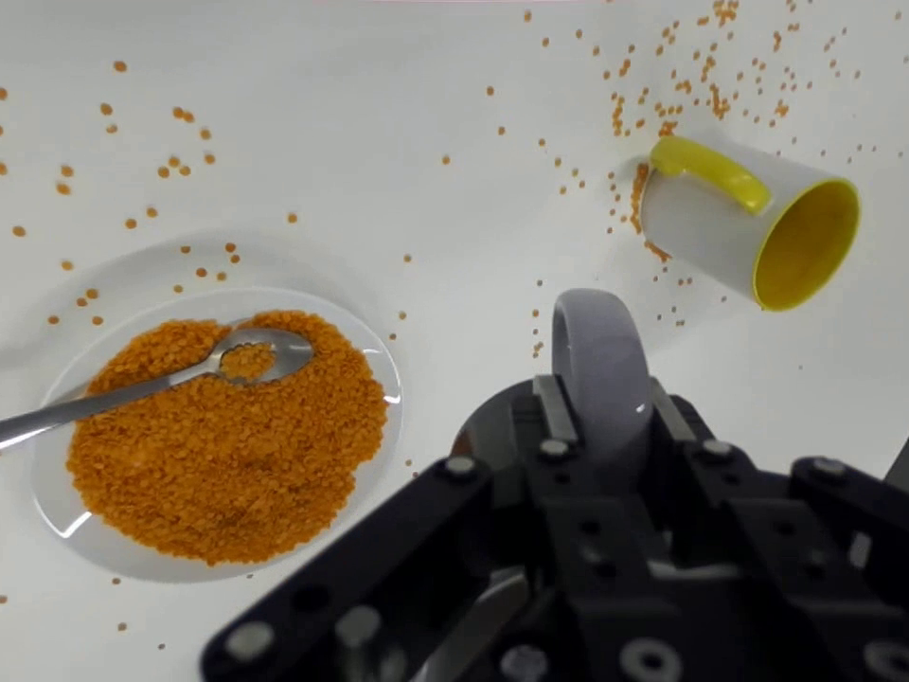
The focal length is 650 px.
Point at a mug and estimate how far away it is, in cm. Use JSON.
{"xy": [750, 214], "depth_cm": 34.5}
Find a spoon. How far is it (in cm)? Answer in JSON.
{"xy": [13, 429], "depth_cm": 27.8}
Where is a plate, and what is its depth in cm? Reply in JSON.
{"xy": [228, 306], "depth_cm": 31.3}
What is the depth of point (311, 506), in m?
0.39
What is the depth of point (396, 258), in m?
0.35
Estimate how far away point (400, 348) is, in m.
0.38
